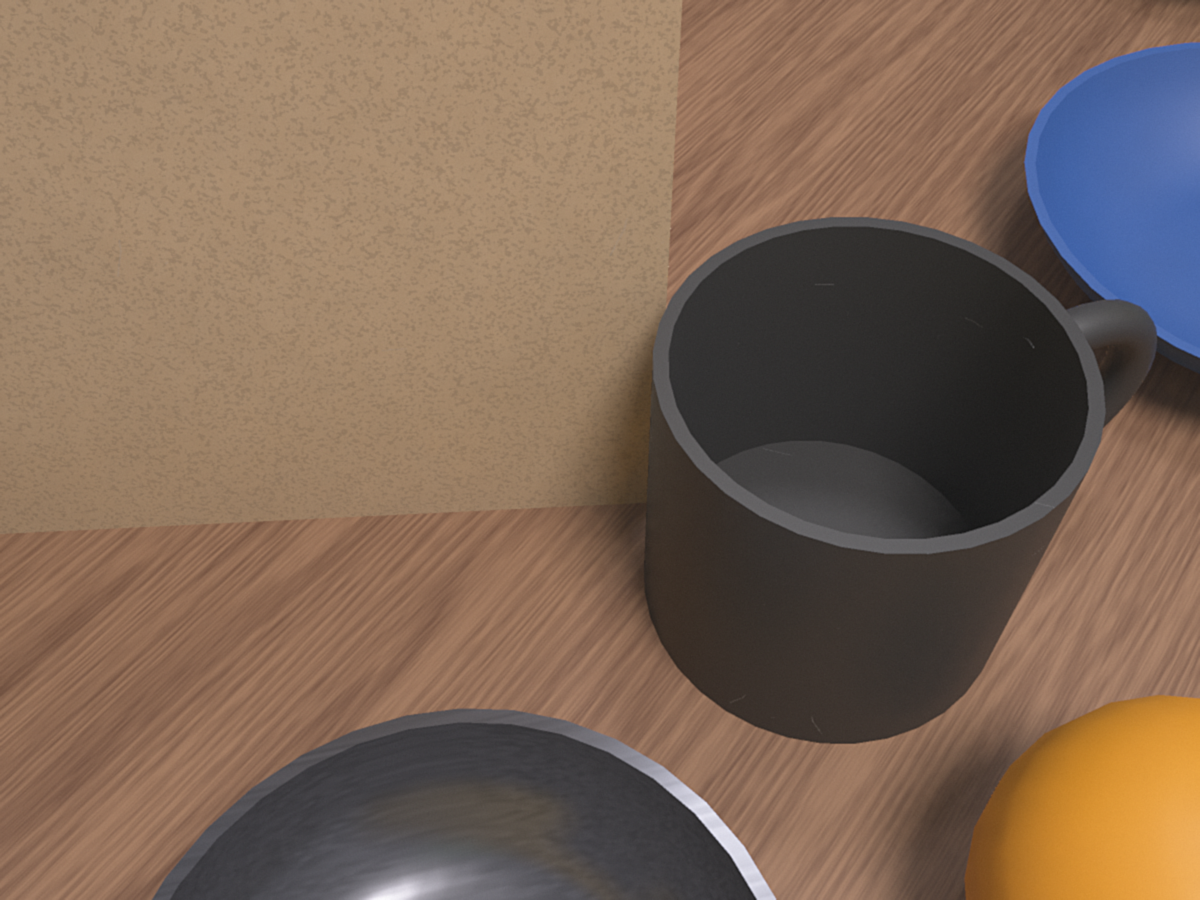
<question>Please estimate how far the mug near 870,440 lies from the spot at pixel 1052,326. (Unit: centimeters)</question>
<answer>7.4</answer>
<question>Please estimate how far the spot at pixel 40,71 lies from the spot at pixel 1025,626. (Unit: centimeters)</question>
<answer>23.6</answer>
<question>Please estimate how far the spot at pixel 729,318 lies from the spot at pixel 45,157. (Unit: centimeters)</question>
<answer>13.9</answer>
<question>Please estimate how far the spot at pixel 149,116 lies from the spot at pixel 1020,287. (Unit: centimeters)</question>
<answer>17.0</answer>
